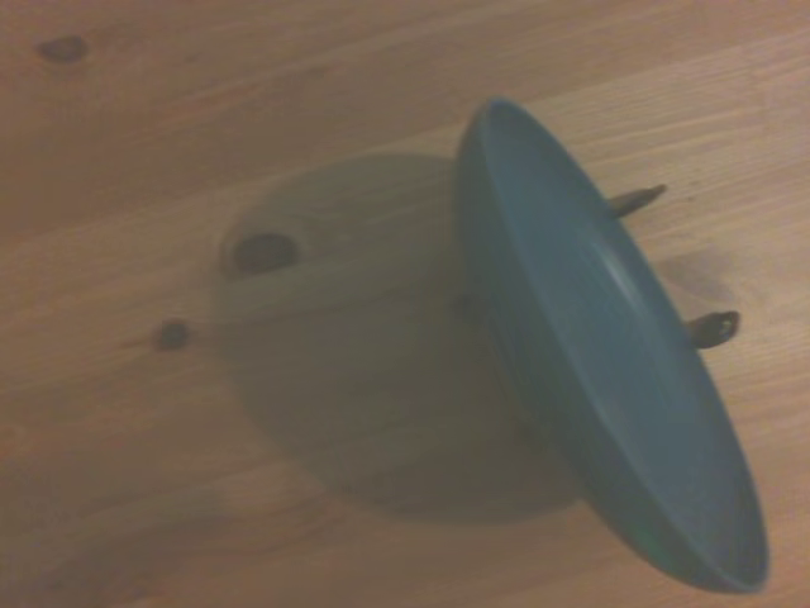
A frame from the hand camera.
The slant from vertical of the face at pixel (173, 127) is 90°.
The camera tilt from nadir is 2°.
